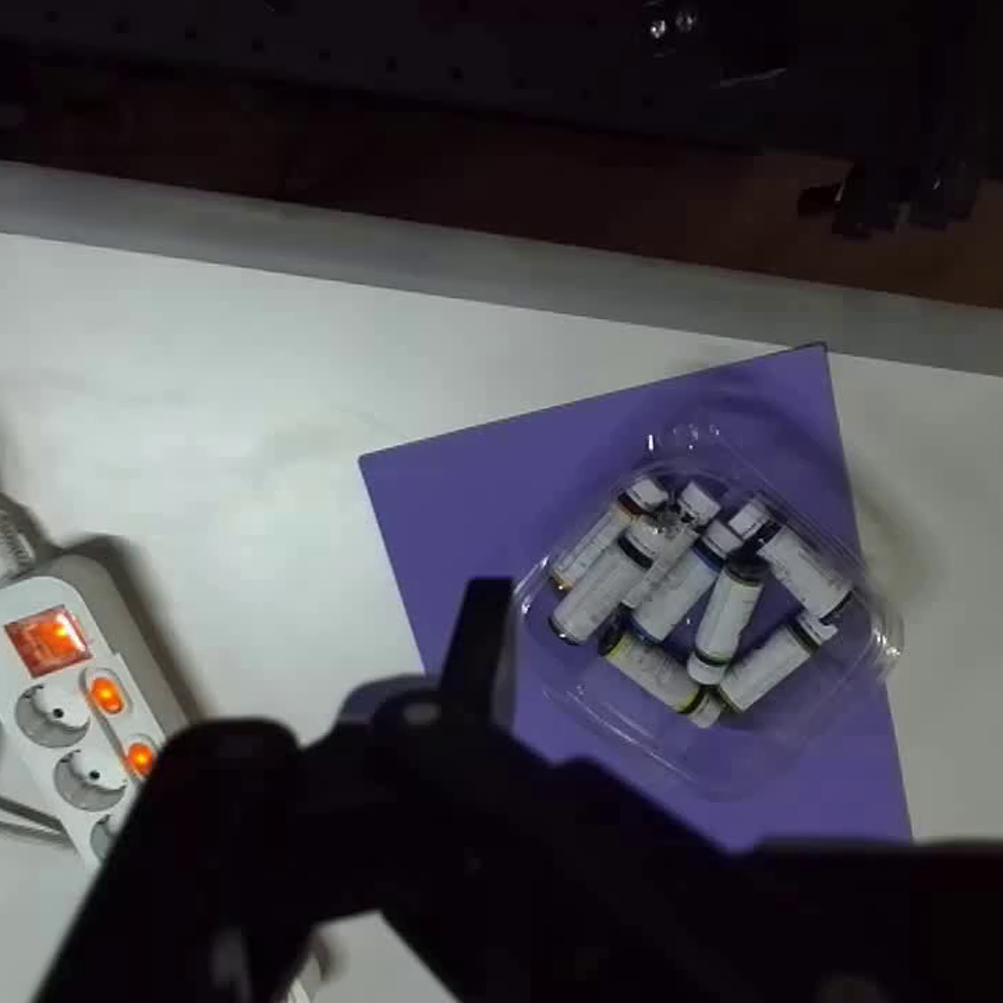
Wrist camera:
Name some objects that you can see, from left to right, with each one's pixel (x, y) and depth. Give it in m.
purple sheet: [453, 509]; 0.565 m
small white bottle: [596, 594]; 0.538 m
small white bottle: [641, 661]; 0.570 m
small white bottle: [645, 495]; 0.541 m
small white bottle: [695, 507]; 0.545 m
small white bottle: [698, 569]; 0.552 m
clear plastic container: [730, 758]; 0.597 m
small white bottle: [734, 596]; 0.547 m
small white bottle: [790, 647]; 0.569 m
small white bottle: [821, 589]; 0.548 m

